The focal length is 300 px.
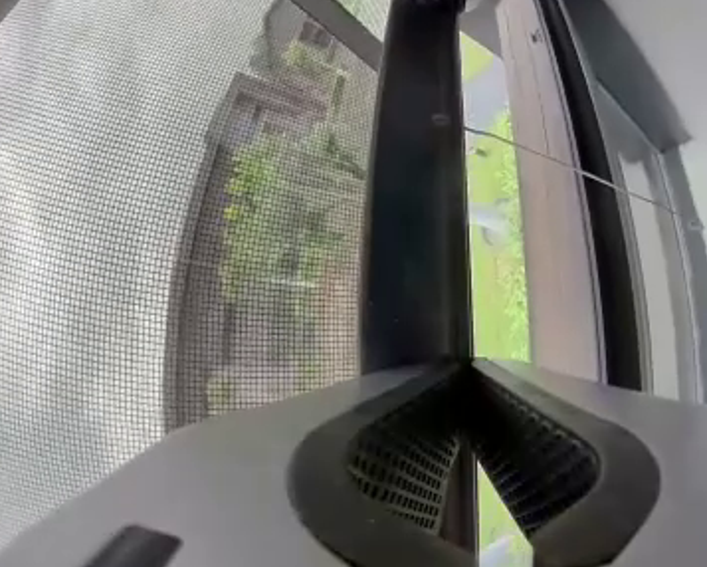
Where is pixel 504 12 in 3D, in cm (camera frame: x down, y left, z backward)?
(-44.5, -21.6, -32.0)

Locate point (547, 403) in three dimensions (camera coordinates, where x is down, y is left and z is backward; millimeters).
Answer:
(35, -48, -68)

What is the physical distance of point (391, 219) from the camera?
0.118 metres

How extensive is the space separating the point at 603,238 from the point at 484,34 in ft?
1.612

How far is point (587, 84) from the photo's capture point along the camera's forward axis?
0.193 meters

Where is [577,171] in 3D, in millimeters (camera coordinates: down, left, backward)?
(-96, -194, -200)

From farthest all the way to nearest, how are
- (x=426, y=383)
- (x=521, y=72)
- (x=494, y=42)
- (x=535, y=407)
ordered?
(x=494, y=42) > (x=521, y=72) > (x=426, y=383) > (x=535, y=407)

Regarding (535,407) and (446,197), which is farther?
(446,197)

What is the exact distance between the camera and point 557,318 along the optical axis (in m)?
0.242

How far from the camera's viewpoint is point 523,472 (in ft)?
0.248

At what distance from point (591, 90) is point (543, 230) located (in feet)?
0.539

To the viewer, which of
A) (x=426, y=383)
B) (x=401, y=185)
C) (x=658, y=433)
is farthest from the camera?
(x=401, y=185)

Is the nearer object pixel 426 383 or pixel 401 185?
pixel 426 383

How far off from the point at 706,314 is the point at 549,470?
3.650 feet

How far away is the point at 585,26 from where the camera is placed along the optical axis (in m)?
0.313

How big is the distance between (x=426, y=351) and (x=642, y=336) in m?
0.200

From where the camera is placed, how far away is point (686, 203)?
55.8 centimetres

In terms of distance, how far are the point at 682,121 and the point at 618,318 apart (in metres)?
0.921

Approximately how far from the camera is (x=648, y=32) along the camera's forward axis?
0.252 m

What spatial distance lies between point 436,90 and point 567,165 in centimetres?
18.7

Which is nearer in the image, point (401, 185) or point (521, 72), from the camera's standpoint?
point (401, 185)

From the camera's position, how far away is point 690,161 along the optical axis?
51.7 centimetres

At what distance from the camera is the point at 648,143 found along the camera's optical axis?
0.594 m
